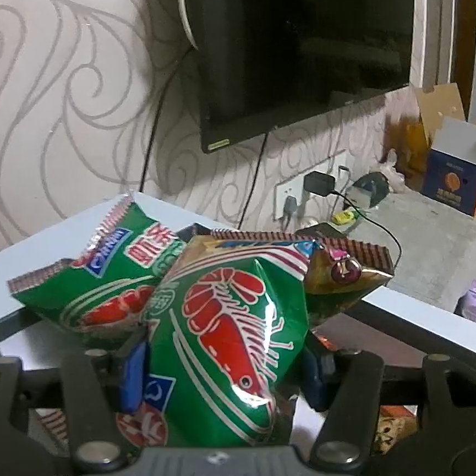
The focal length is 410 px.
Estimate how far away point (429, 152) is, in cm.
118.4
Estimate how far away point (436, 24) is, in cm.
134.7
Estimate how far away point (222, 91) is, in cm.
57.0
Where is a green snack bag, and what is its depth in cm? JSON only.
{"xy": [95, 295], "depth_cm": 20.2}
